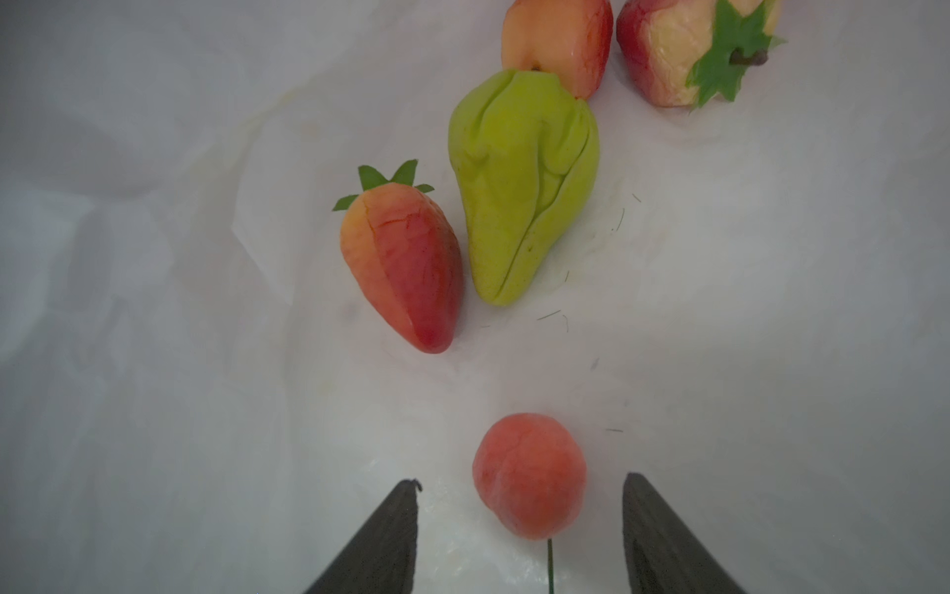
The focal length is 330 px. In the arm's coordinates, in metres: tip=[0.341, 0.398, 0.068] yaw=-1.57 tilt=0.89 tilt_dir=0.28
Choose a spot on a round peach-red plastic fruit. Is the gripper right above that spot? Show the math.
Round peach-red plastic fruit: at (530, 475)
Where the gripper would land: (511, 484)
Error right in the image ≈ 0.006 m
Error up in the image ≈ 0.003 m
Image right, in the arm's axes = (cos(yaw), sin(yaw)) = (cos(-1.57), sin(-1.57)) = (0.001, -1.000)
Image up, in the arm's axes = (-sin(yaw), cos(yaw)) = (1.000, 0.001)
Move = error right × image right + error up × image up = 0.006 × (0.001, -1.000) + 0.003 × (1.000, 0.001) = (0.003, -0.006) m
Target = tip + move = (0.341, 0.398) + (0.003, -0.006) = (0.344, 0.392) m
Distance to move = √(0.003² + (-0.006)²) = 0.007 m
Lined up (within 0.02 m)? 0.007 < 0.02, so yes
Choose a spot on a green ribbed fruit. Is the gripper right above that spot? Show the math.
Green ribbed fruit: at (521, 184)
Where the gripper would land: (511, 484)
Error right in the image ≈ 0.012 m
Error up in the image ≈ 0.101 m
Image right, in the arm's axes = (cos(yaw), sin(yaw)) = (cos(-1.57), sin(-1.57)) = (0.001, -1.000)
Image up, in the arm's axes = (-sin(yaw), cos(yaw)) = (1.000, 0.001)
Move = error right × image right + error up × image up = 0.012 × (0.001, -1.000) + 0.101 × (1.000, 0.001) = (0.101, -0.012) m
Target = tip + move = (0.341, 0.398) + (0.101, -0.012) = (0.442, 0.386) m
Distance to move = √(0.101² + (-0.012)²) = 0.102 m
Lined up (within 0.02 m)? 0.102 ≥ 0.02, so no
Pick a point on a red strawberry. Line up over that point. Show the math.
Red strawberry: at (406, 268)
Where the gripper would land: (511, 484)
Error right in the image ≈ -0.036 m
Error up in the image ≈ 0.074 m
Image right, in the arm's axes = (cos(yaw), sin(yaw)) = (cos(-1.57), sin(-1.57)) = (0.001, -1.000)
Image up, in the arm's axes = (-sin(yaw), cos(yaw)) = (1.000, 0.001)
Move = error right × image right + error up × image up = -0.036 × (0.001, -1.000) + 0.074 × (1.000, 0.001) = (0.074, 0.036) m
Target = tip + move = (0.341, 0.398) + (0.074, 0.036) = (0.415, 0.434) m
Distance to move = √(0.074² + 0.036²) = 0.082 m
Lined up before the move (within 0.02 m)? 0.082 ≥ 0.02, so no
